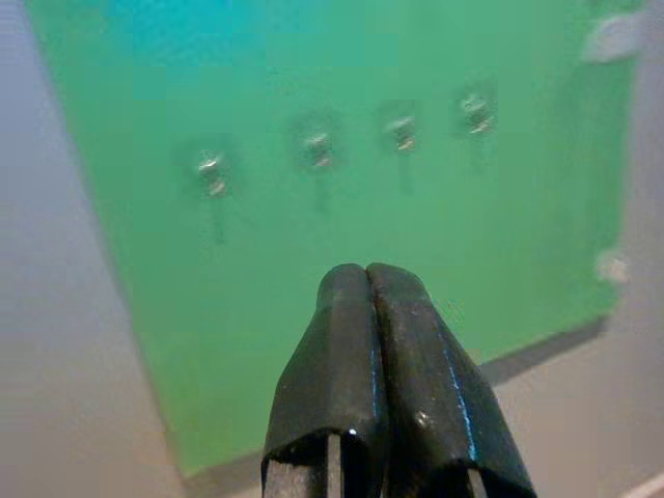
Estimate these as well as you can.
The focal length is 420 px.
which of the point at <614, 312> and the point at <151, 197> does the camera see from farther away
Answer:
The point at <614, 312>.
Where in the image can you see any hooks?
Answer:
<320, 148>
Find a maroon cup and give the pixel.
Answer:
Not in frame.
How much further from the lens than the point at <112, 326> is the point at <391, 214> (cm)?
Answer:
6.1 cm.
